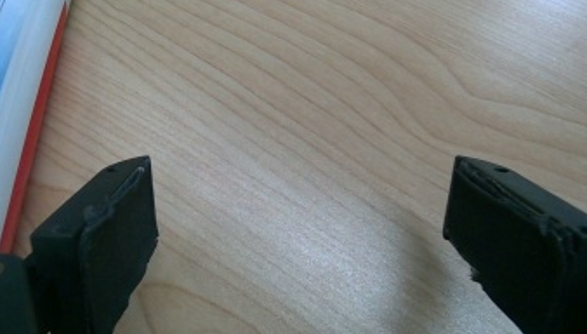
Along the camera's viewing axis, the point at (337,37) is 152 mm out.
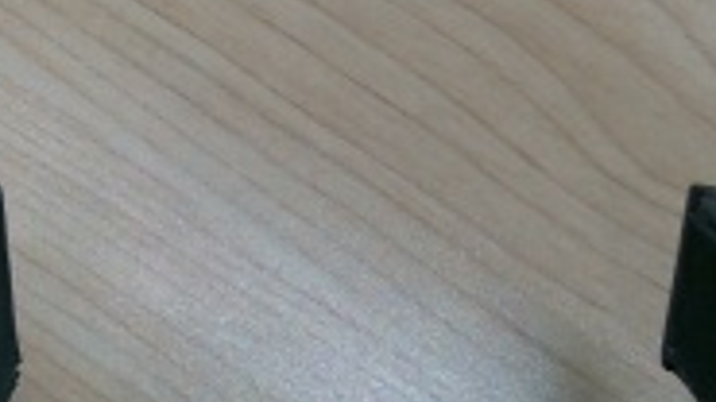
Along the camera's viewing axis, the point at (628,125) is 143 mm out.
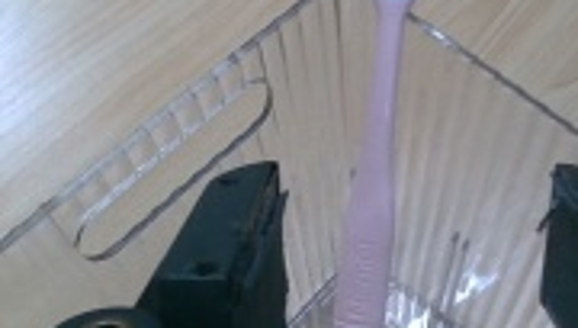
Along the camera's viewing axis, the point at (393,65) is 148 mm out.
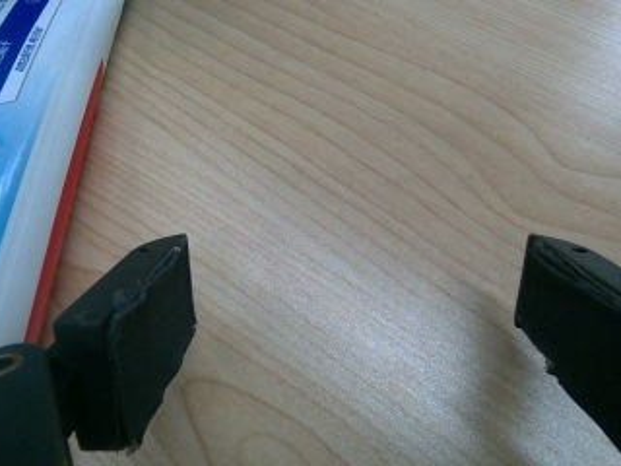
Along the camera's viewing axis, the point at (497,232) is 122 mm out.
